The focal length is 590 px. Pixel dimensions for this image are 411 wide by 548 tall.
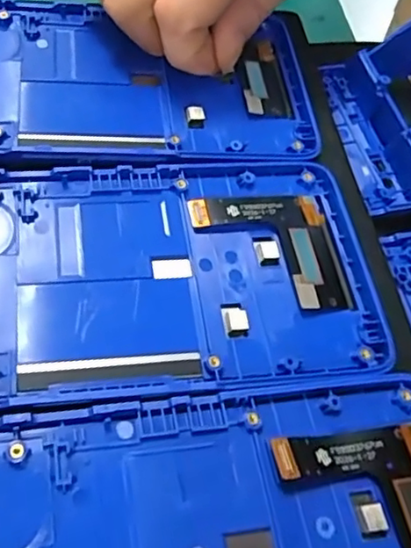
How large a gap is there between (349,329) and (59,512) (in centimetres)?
10.8

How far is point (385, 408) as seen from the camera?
0.206 metres

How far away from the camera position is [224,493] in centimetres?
18.5

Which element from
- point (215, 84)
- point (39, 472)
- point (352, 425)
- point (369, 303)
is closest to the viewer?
point (39, 472)

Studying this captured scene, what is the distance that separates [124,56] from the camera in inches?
9.42

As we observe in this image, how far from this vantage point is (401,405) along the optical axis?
0.207 m

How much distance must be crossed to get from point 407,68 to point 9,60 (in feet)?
0.660

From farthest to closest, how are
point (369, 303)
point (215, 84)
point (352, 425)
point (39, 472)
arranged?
point (215, 84), point (369, 303), point (352, 425), point (39, 472)

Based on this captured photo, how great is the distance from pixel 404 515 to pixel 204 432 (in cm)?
5.8

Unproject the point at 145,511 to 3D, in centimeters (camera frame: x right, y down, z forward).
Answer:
(-1.8, 6.3, 17.9)

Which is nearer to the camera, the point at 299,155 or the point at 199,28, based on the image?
the point at 199,28

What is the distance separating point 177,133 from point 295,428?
0.112 metres

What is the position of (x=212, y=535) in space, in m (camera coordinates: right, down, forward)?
(0.000, 0.068, 0.181)

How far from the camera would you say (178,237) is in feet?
0.699

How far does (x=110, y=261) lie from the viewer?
0.203 metres

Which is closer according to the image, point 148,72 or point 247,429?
point 247,429

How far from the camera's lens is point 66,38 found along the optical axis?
234 mm

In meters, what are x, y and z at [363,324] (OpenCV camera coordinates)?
(0.051, 0.014, 0.216)

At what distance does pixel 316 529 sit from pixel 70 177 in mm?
130

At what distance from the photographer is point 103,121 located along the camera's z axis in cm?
22.4

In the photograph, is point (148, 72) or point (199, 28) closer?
point (199, 28)

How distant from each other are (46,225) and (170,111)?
0.237 ft

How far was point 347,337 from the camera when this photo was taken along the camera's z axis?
21.4 centimetres
